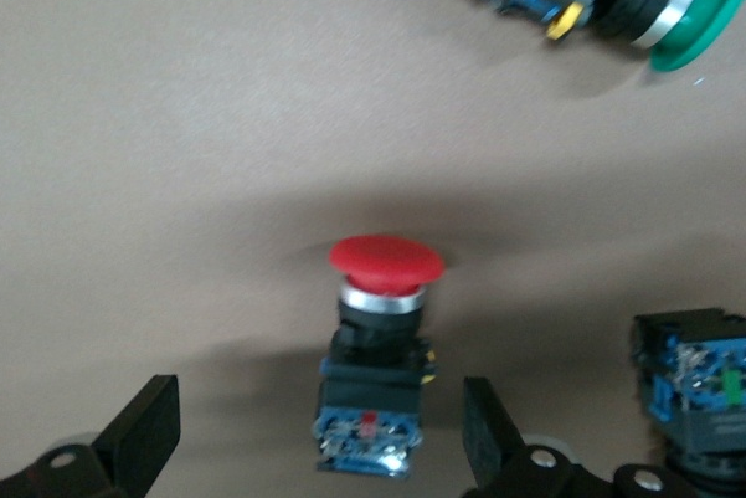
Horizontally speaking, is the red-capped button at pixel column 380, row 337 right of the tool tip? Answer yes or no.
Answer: Yes
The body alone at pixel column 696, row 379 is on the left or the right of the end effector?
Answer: right
